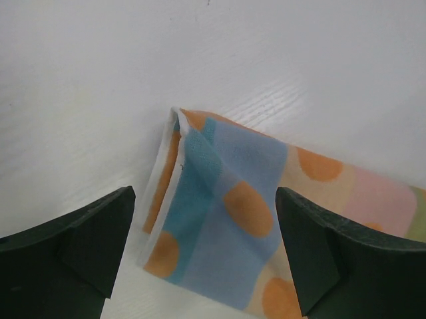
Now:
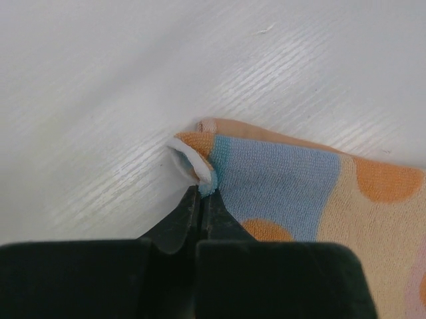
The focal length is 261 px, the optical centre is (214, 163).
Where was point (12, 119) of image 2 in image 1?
[64, 87]
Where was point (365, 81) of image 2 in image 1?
[293, 100]
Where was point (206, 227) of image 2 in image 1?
on the gripper
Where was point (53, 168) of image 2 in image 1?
[83, 122]
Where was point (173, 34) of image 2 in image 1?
[176, 53]
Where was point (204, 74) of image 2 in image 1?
[191, 79]
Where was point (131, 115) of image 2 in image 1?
[141, 97]
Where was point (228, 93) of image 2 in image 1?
[205, 93]
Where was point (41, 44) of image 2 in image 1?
[94, 45]
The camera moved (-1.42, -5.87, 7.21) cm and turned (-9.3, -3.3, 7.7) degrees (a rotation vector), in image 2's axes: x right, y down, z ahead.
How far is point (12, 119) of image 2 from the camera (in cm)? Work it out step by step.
In image 1: (64, 87)
Lens distortion: small
Corrected for the turn = (64, 87) rotated by (9.3, 3.3, -7.7) degrees = (64, 63)
Parallax in y = 63 - 119 = -56 px
Pixels from centre = 63 - 163 = -100 px
Depth = (focal length * move down - pixels from centre * move ahead) / parallax = (261 * (-5.87) - (-100) * 7.21) / (-56) = (-1532.07 - (-721)) / (-56) = -811.07 / (-56) = 14.5 cm
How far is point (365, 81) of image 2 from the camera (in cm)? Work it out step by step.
In image 1: (293, 100)
Lens distortion: small
Corrected for the turn = (293, 100) rotated by (9.3, 3.3, -7.7) degrees = (302, 39)
Parallax in x = 302 - 365 = -63 px
Pixels from centre = 302 - 214 = 88 px
Depth = (focal length * move right - pixels from centre * move ahead) / parallax = (261 * (-1.42) - 88 * 7.21) / (-63) = (-370.62 - 634.48) / (-63) = -1005.1 / (-63) = 16.0 cm
